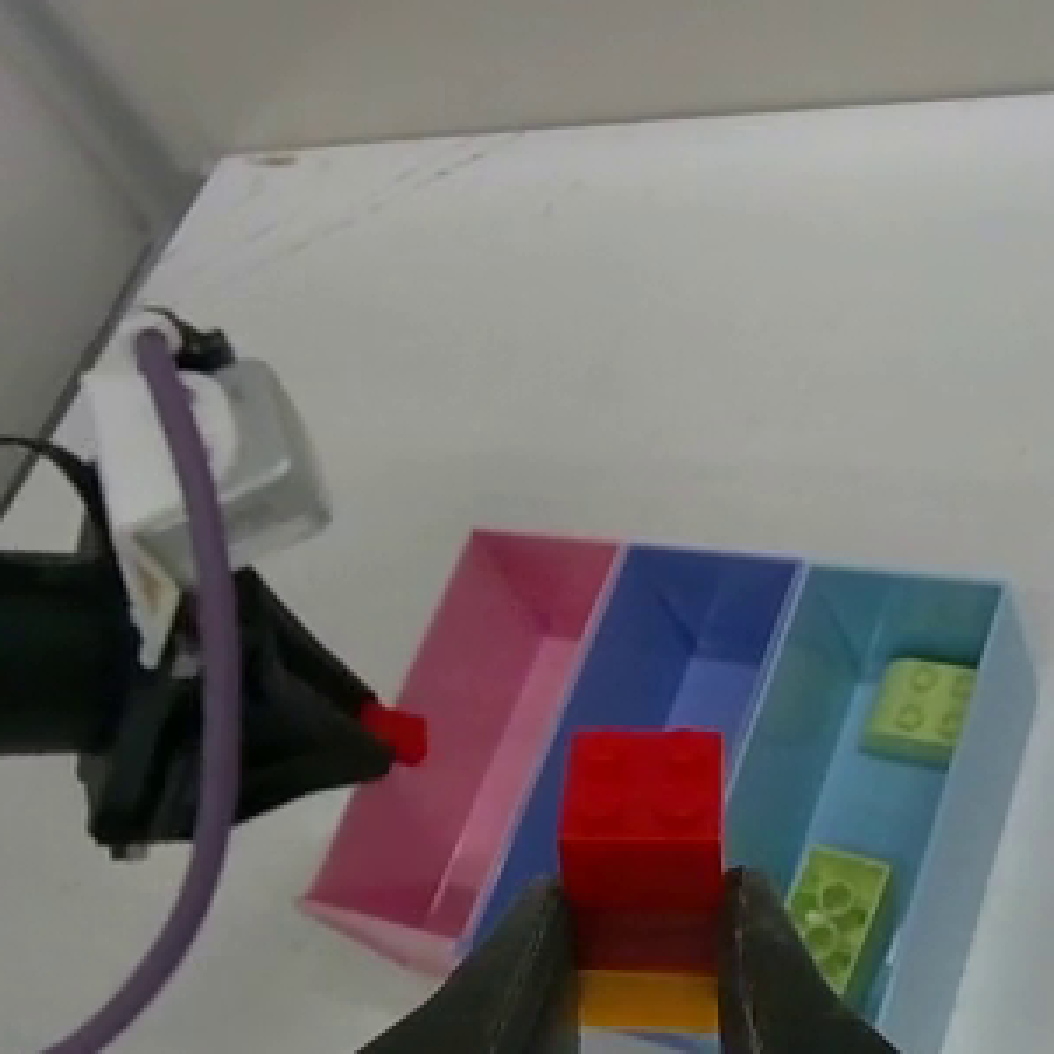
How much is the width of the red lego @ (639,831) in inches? 0.6 in
